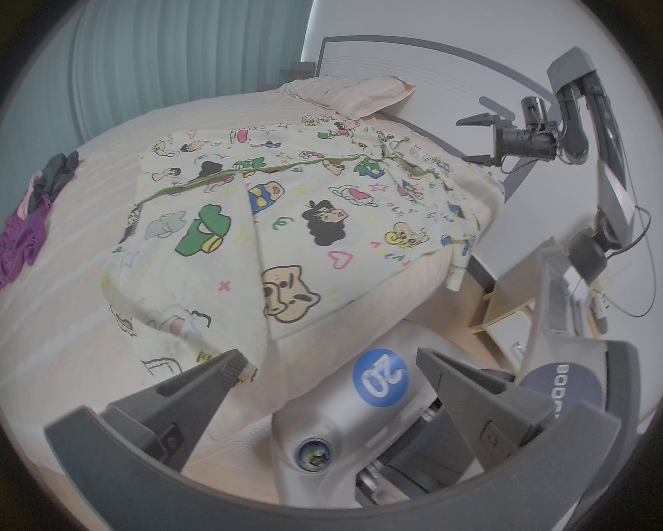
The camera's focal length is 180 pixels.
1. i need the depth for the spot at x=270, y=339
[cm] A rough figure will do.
Depth: 10 centimetres.
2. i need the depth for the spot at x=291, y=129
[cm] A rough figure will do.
Depth: 32 centimetres.
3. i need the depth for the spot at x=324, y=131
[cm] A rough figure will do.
Depth: 32 centimetres.
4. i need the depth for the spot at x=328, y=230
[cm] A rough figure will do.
Depth: 17 centimetres.
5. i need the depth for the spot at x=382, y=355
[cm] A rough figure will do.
Depth: 27 centimetres.
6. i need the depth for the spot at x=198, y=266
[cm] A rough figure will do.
Depth: 12 centimetres.
